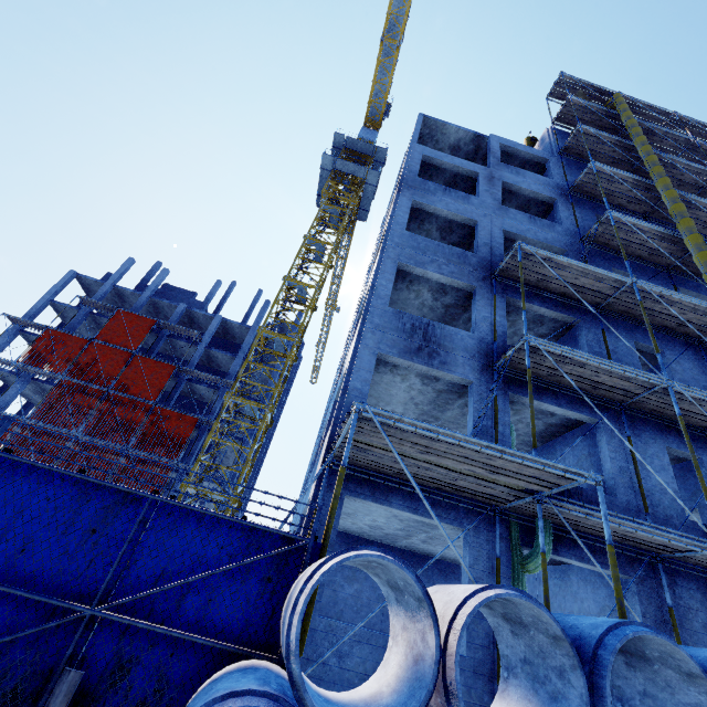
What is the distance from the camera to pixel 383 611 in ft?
44.3

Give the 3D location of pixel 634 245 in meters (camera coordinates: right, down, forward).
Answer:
(11.75, -4.50, 14.77)

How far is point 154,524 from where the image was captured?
161 inches

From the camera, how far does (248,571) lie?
13.2 feet

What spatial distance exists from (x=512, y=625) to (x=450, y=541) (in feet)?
3.62

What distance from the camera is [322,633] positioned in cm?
643

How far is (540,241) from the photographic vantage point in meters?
14.9

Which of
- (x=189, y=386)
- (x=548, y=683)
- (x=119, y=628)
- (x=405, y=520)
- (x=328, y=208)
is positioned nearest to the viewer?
(x=548, y=683)

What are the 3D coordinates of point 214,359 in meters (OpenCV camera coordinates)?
(-14.74, 0.65, 37.59)

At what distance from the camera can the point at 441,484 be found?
768 centimetres

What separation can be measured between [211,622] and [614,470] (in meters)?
10.4

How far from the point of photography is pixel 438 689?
110 inches

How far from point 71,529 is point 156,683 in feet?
5.90

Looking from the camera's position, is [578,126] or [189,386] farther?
[189,386]

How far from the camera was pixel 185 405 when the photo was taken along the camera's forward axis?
36406 mm

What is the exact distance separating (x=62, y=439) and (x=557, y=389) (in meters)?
35.8

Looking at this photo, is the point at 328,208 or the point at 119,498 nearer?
the point at 119,498

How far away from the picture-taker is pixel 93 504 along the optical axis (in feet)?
13.3

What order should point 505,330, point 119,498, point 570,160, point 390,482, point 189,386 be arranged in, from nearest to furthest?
point 119,498 < point 390,482 < point 505,330 < point 570,160 < point 189,386

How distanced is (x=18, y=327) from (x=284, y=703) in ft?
143

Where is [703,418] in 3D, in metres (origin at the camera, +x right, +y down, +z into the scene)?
(10.10, 1.87, 10.21)

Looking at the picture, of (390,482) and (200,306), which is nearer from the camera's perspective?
(390,482)

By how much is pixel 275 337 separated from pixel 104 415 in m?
17.2
